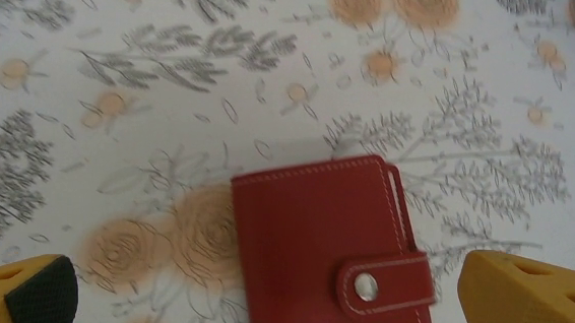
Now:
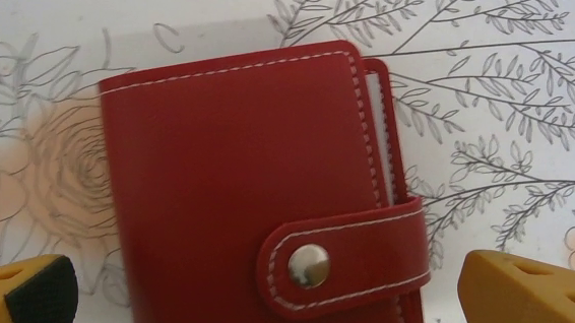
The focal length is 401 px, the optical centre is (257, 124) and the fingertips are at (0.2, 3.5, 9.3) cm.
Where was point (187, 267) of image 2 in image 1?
[294, 289]
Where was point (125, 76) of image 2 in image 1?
[248, 173]
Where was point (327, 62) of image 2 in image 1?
[366, 166]
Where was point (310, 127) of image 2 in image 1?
[362, 204]
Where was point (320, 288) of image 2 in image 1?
[373, 302]
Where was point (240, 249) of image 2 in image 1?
[325, 277]
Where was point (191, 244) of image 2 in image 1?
[296, 274]
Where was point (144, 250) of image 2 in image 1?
[265, 279]
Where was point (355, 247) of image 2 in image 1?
[390, 277]
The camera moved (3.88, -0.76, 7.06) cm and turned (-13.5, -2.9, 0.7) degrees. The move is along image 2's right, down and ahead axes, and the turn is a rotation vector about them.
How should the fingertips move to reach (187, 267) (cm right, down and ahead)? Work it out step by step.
Same point in image 1: (294, 289)
Lens distortion: small
Corrected for the turn = (294, 289) rotated by (13.5, 2.9, -0.7) degrees = (313, 187)
Parallax in x = 313 - 187 = 126 px
Pixels from centre = 313 - 257 = 56 px
Depth = (focal length * move right - pixels from centre * move ahead) / parallax = (401 * 3.88 - 56 * 7.06) / 126 = (1555.88 - 395.36) / 126 = 1160.52 / 126 = 9.2 cm
Right of the camera = (x - centre x) * depth / focal length = (187 - 257) * 9.2 / 401 = -1.6 cm
Down from the camera = (y - centre y) * depth / focal length = (267 - 124) * 9.2 / 401 = 3.3 cm
Offset = (right, down, depth) - fingertips = (-1.6, 3.3, 9.2) - (0.2, 3.5, 9.3) = (-1.8, -0.2, -0.1) cm
Between the fingers? yes
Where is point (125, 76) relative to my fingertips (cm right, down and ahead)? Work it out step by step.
Same point in image 1: (248, 173)
Lens distortion: small
Corrected for the turn = (248, 173) rotated by (13.5, 2.9, -0.7) degrees = (268, 78)
Parallax in x = 268 - 125 = 143 px
Pixels from centre = 268 - 257 = 11 px
Depth = (focal length * move right - pixels from centre * move ahead) / parallax = (401 * 3.88 - 11 * 7.06) / 143 = (1555.88 - 77.66) / 143 = 1478.22 / 143 = 10.3 cm
Right of the camera = (x - centre x) * depth / focal length = (125 - 257) * 10.3 / 401 = -3.4 cm
Down from the camera = (y - centre y) * depth / focal length = (76 - 124) * 10.3 / 401 = -1.2 cm
Offset = (right, down, depth) - fingertips = (-3.4, -1.2, 10.3) - (0.2, 3.5, 9.3) = (-3.6, -4.7, 1.0) cm
Between the fingers? no
